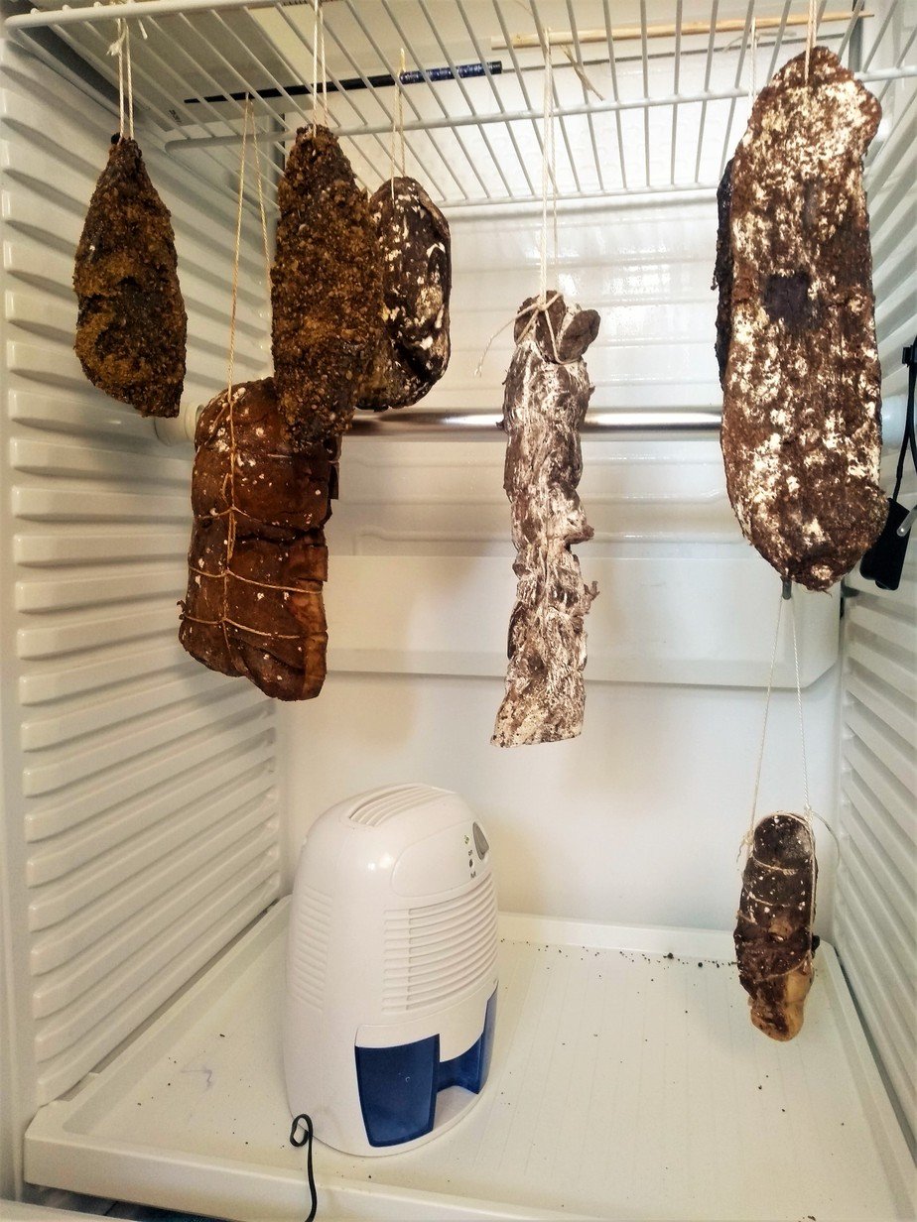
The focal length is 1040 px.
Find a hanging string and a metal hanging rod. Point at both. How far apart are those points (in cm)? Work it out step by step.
Hanging string: pixel (548, 162), depth ≈ 80.0 cm
Metal hanging rod: pixel (486, 427), depth ≈ 68.0 cm
Gap across the image ≈ 23.0 cm
Depth gap = 80.0 − 68.0 = 12.0 cm
Straight-line distance = √(gap across the image² + depth gap²) = √(23.0² + 12.0²) = 25.9 cm
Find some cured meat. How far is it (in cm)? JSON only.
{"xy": [806, 329], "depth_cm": 54.0}
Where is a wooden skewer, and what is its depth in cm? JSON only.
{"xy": [663, 31], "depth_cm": 68.2}
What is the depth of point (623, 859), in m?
0.86
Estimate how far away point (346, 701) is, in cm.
90.4
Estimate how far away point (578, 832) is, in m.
0.87
